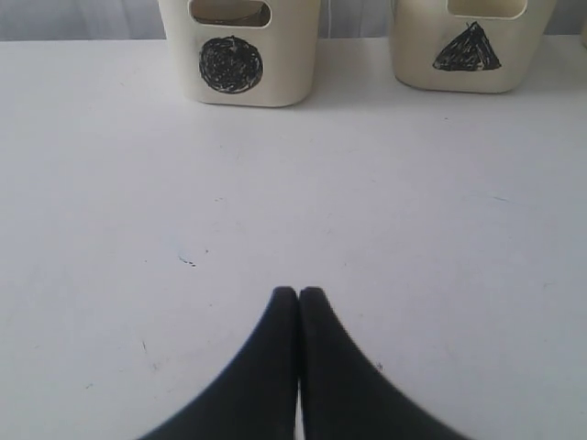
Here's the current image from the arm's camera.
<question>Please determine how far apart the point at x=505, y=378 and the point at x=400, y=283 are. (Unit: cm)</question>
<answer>My estimate is 8.4 cm.</answer>
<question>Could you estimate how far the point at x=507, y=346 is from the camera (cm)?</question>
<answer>Around 27.9 cm.</answer>
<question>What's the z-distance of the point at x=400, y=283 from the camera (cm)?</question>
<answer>The point at x=400, y=283 sits about 31.6 cm away.</answer>
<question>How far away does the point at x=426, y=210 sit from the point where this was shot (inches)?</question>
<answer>I'd say 14.8 in.</answer>
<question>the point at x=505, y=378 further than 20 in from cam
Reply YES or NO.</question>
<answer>NO</answer>
